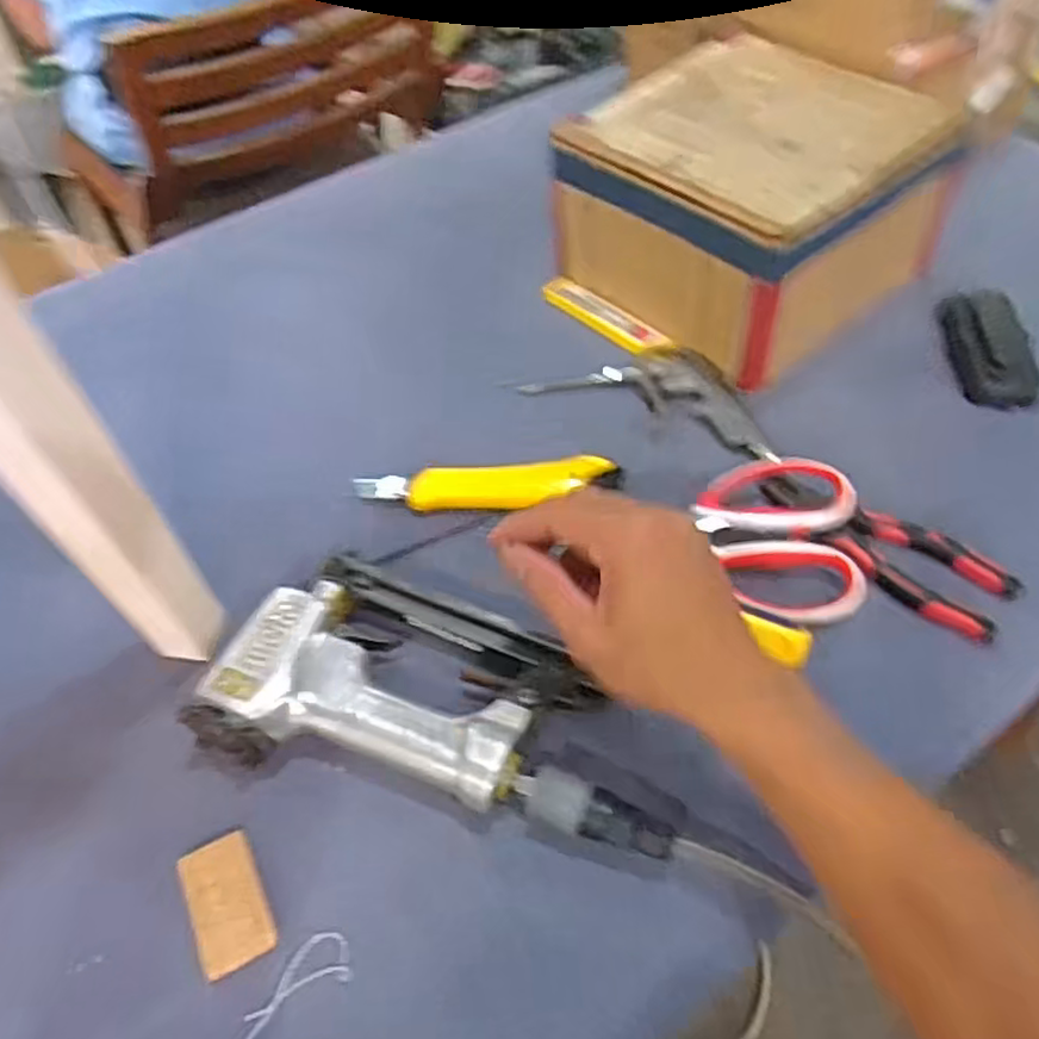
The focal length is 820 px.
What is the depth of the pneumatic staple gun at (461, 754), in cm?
42.9
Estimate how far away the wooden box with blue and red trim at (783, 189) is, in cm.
62.2
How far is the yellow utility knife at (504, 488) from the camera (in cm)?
54.3
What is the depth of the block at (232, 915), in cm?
39.9
